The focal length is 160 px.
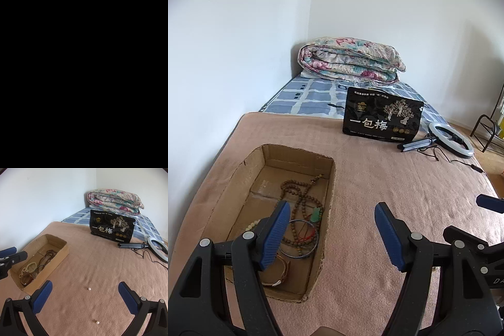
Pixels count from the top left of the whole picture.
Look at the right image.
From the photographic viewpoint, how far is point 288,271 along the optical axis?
0.201m

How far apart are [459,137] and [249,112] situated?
929 millimetres

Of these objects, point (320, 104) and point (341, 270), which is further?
point (320, 104)

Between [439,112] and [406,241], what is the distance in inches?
81.54

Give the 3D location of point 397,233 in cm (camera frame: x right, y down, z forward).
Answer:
(3.5, 3.7, 8.0)

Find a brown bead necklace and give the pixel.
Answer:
[299,196]

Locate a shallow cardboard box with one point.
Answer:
[327, 186]

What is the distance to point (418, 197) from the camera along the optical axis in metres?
0.343

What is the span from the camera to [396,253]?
7.2cm

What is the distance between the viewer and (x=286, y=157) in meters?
0.327

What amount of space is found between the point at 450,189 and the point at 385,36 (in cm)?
145.1

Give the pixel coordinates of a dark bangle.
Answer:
[304, 255]

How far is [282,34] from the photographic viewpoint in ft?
1.947

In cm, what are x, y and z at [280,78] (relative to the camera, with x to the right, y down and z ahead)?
(-31.1, -50.5, 77.1)

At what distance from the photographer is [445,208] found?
1.059 feet

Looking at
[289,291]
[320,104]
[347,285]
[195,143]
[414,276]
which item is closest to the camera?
[414,276]

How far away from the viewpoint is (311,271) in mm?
206

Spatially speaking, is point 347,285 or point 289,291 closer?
point 289,291

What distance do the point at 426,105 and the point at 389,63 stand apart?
39.5 centimetres

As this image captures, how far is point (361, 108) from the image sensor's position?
427 mm
